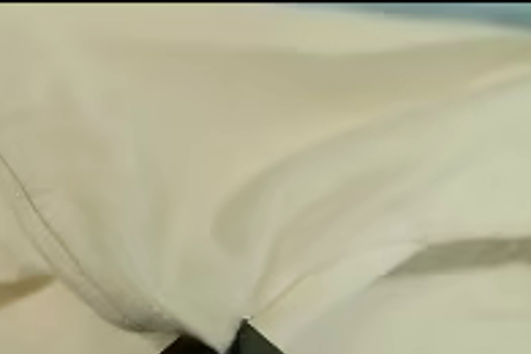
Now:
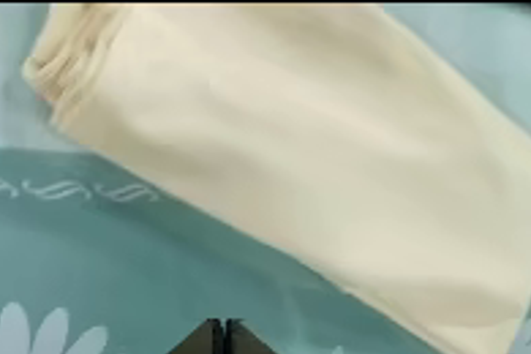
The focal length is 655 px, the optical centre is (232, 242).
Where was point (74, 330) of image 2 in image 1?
out of view
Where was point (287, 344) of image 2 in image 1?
out of view
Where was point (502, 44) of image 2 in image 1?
out of view
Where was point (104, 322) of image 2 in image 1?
out of view
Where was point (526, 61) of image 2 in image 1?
out of view
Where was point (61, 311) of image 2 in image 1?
out of view
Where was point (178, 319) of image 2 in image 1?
out of view
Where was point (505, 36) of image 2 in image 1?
out of view
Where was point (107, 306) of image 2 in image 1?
out of view
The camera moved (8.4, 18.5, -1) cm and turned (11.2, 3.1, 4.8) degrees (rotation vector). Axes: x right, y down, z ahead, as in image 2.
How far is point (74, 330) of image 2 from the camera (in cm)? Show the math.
In image 1: out of view, so can't triangulate
Depth: about 30.1 cm
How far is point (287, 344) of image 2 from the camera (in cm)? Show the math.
In image 1: out of view, so can't triangulate
Depth: about 36.0 cm
